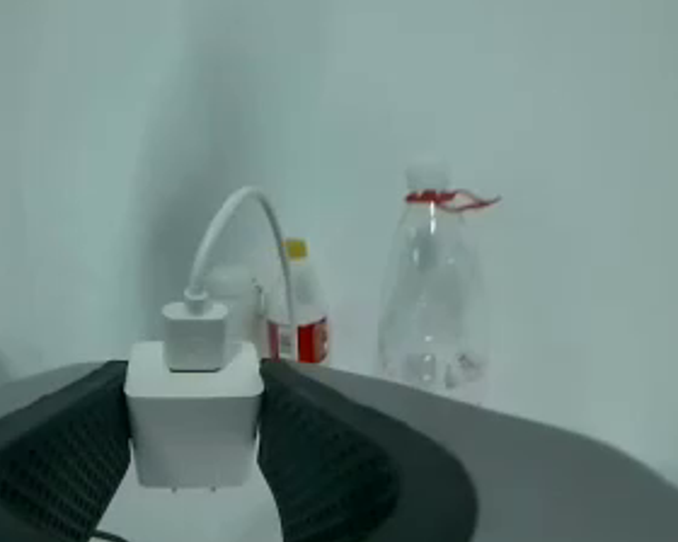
depth of the charger at pixel [192, 431]
Roughly is fine. -> 11 centimetres.
Report the point-to-point distance between the charger at pixel [192, 431] and pixel [483, 95]. Roughly is fine. -> 33 centimetres.
Measure pixel [156, 240] to pixel [185, 93], straight line. Roughly is fine. -> 24 centimetres.
How far is pixel [538, 158] from where the picture was taken? Roughly is fine. -> 31 centimetres.
hey which is further back, pixel [429, 337] or pixel [30, 189] -> Pixel [30, 189].
How much larger is the depth of pixel [185, 93] than that of pixel [483, 95]? Roughly is fine. -> 12 centimetres.
